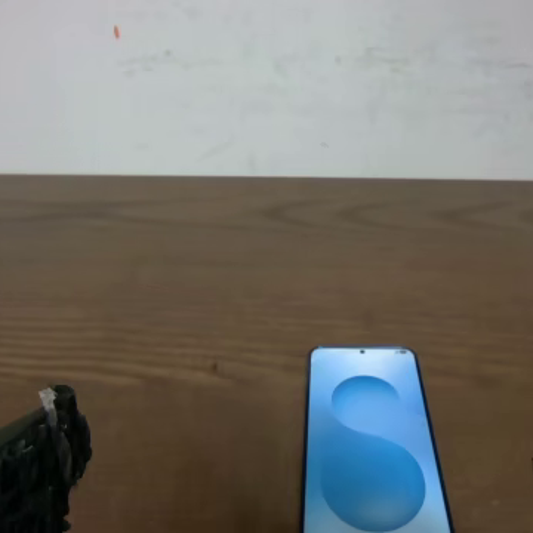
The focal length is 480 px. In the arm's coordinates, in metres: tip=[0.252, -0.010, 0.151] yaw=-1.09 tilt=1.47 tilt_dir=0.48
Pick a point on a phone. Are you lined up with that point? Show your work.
Phone: at (375, 490)
Where the gripper would land if it went straight down: below the picture
Gap right in the picture ≈ 0.034 m
Gap up in the picture ≈ 0.086 m
Picture right, in the arm's axes = (cos(yaw), sin(yaw)) = (cos(-1.09), sin(-1.09)) = (0.462, -0.887)
Picture up, in the arm's axes = (-sin(yaw), cos(yaw)) = (0.887, 0.462)
Move = gap right * picture right + gap up * picture up = 0.034 * (0.462, -0.887) + 0.086 * (0.887, 0.462) = (0.092, 0.010) m
Target = tip + move = (0.252, -0.010) + (0.092, 0.010) = (0.344, 0.000) m
Distance to move = sqrt(0.092^2 + 0.010^2) = 0.093 m
Lined up (within 0.02 m)? 0.093 >= 0.02, so no
